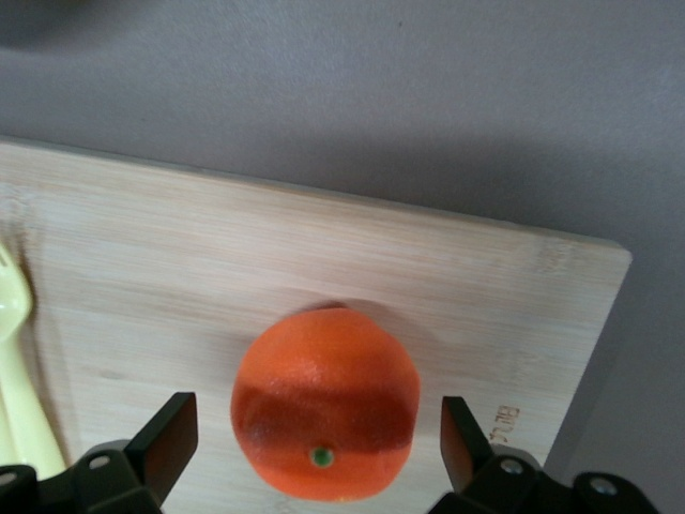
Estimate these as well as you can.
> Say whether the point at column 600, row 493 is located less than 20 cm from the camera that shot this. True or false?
true
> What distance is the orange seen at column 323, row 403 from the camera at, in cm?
14.3
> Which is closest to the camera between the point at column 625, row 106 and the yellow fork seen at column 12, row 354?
point at column 625, row 106
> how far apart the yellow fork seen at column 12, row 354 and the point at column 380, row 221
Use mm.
190
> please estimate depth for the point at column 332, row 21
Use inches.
6.3
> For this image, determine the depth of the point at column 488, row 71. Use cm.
16.3
